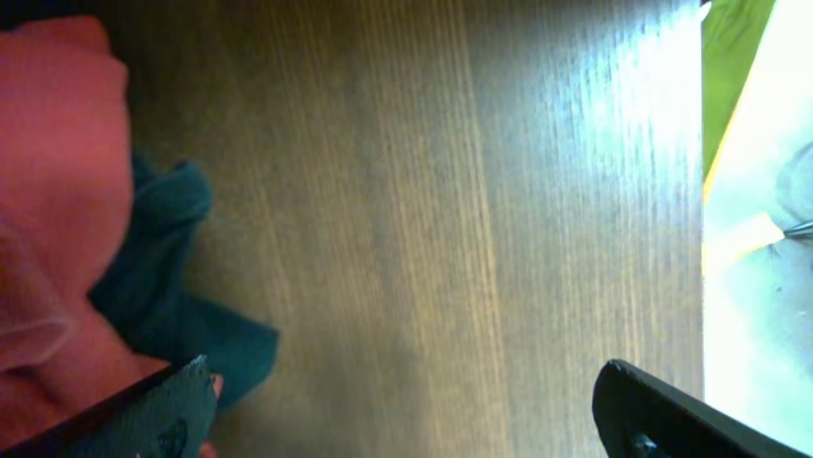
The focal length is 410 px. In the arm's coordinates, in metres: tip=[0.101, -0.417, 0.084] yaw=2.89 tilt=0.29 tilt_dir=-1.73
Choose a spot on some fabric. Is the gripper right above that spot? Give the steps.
Fabric: pixel (175, 326)
Spot straight below the gripper: (408, 279)
Gap right in the image ~ -0.105 m
Gap up in the image ~ -0.023 m
Image right, in the arm's axes = (cos(yaw), sin(yaw)) = (cos(2.89), sin(2.89)) = (-0.969, 0.249)
Image up, in the arm's axes = (-sin(yaw), cos(yaw)) = (-0.249, -0.969)
Move = gap right * image right + gap up * image up = -0.105 * (-0.969, 0.249) + (-0.023) * (-0.249, -0.969) = (0.107, -0.004) m
Goal = tip + move = (0.101, -0.417) + (0.107, -0.004) = (0.208, -0.421) m
Length of the move = sqrt(0.107**2 + (-0.004)**2) = 0.107 m
Lined up (within 0.02 m)? 0.107 >= 0.02, so no
